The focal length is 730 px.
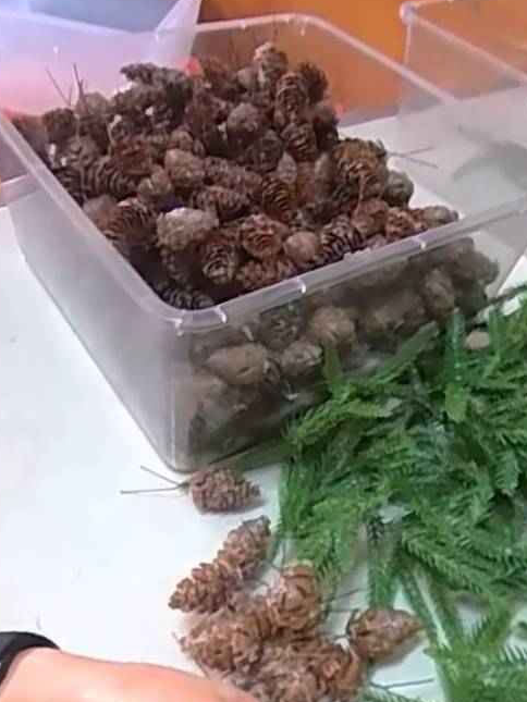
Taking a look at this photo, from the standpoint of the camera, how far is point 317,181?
0.487 m

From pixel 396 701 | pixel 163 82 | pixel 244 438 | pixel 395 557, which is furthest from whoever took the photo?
pixel 163 82

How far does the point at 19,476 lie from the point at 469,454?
0.254m

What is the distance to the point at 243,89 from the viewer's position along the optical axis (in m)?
0.541

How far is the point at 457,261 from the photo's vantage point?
0.451 metres

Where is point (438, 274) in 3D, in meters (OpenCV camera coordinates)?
(0.113, -0.050, 0.469)

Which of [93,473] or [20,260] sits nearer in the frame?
[93,473]

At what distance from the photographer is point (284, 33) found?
57.8 cm

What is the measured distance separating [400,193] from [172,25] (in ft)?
2.046

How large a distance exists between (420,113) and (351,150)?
0.325 meters

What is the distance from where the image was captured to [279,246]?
42.3 cm

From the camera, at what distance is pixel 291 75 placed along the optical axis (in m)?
0.518

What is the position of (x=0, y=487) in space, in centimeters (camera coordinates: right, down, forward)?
(-14.7, 7.6, 40.8)

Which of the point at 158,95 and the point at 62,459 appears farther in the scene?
the point at 158,95

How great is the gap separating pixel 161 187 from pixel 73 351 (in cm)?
12.5

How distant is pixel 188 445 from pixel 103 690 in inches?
7.50

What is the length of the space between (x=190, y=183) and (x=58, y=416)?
0.550 feet

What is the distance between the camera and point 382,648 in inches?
13.68

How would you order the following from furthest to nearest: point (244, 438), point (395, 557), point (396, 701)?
point (244, 438), point (395, 557), point (396, 701)

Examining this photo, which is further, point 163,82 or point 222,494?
point 163,82

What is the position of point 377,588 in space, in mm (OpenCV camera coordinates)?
(59, 122, 382)

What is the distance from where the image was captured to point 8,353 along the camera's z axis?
1.570 ft

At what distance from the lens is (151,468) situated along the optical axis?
420 millimetres
